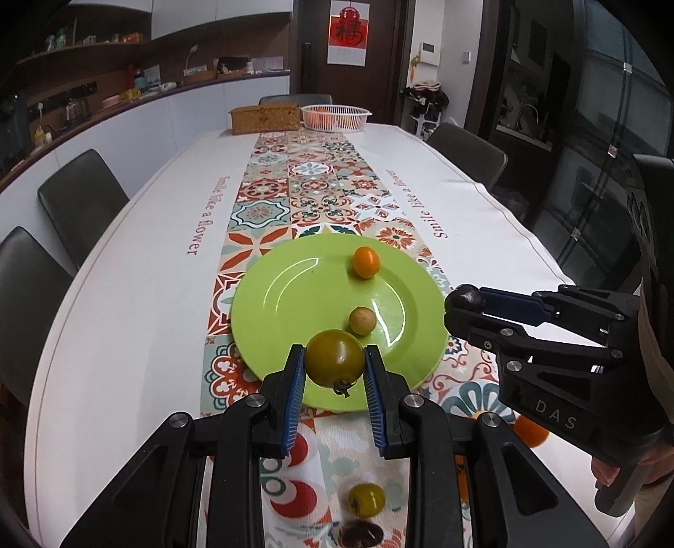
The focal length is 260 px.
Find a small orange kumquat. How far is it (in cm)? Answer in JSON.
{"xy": [365, 262], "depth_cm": 28.2}
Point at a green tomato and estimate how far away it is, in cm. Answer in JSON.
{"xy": [335, 358], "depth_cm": 10.5}
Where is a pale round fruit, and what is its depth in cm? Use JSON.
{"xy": [361, 321], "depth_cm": 23.2}
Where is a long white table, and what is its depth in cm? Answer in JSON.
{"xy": [127, 304], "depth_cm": 25.4}
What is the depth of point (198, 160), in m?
0.598
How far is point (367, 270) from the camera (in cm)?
28.4
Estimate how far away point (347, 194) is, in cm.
45.4
